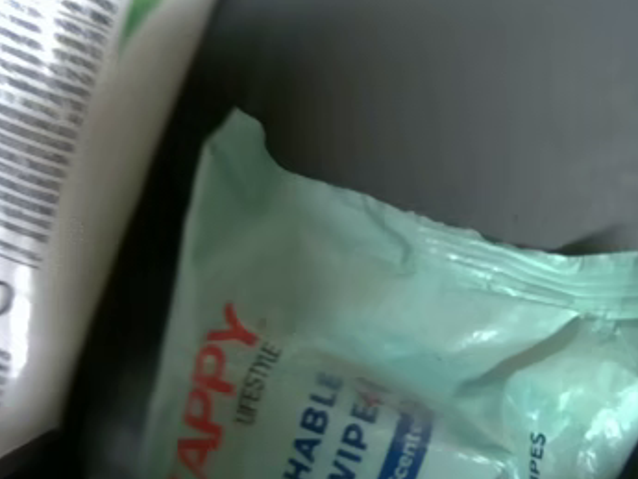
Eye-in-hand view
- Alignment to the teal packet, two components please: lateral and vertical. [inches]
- Right 0.4 inches / up 0.6 inches.
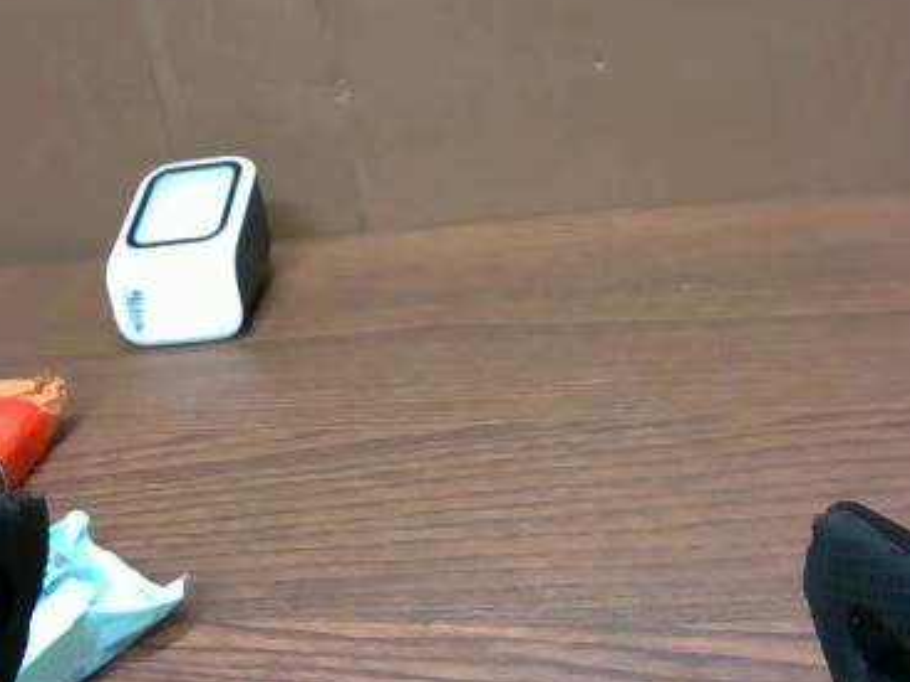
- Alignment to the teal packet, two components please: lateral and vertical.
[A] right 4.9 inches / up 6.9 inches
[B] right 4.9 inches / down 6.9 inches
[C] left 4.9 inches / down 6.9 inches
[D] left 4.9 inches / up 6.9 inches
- C
